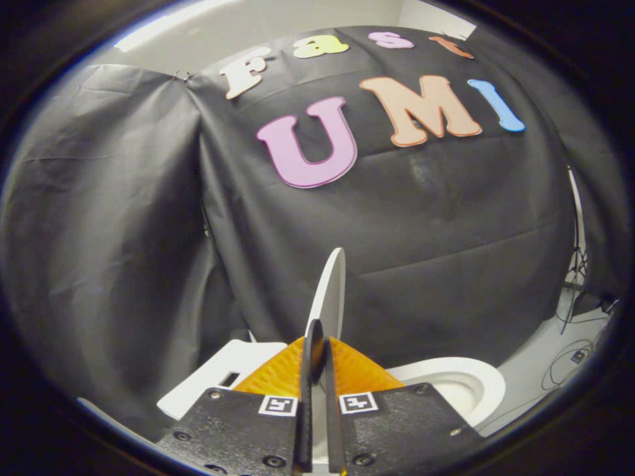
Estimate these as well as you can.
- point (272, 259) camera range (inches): 25.2
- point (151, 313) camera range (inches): 13.9
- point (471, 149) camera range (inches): 18.3
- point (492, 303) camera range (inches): 18.5
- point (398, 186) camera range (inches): 21.3
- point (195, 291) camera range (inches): 20.0
